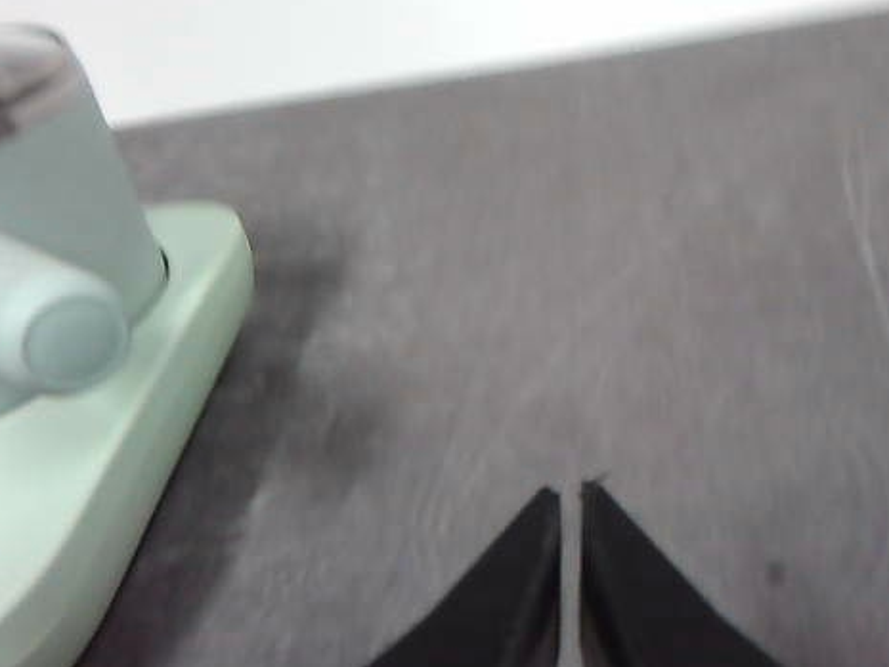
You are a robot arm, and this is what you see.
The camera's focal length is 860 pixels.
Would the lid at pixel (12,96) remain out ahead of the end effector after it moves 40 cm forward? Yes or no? no
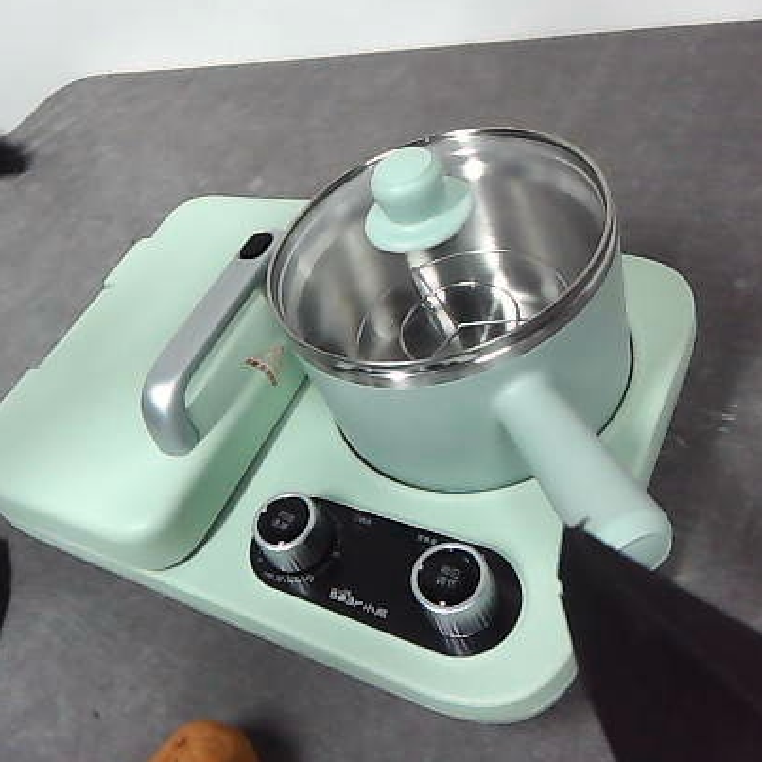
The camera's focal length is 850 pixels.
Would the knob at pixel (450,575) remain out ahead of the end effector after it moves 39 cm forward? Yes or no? no
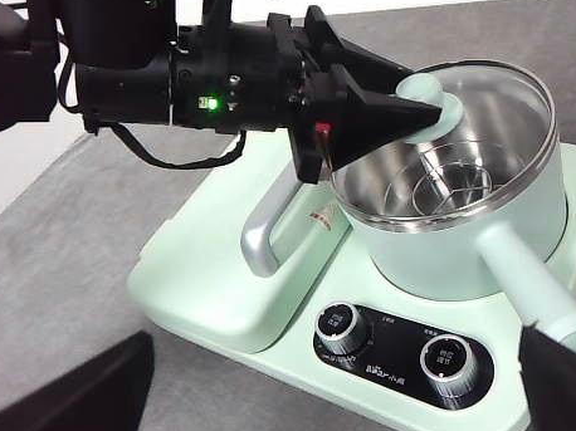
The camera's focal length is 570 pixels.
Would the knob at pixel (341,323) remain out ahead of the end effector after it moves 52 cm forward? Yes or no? no
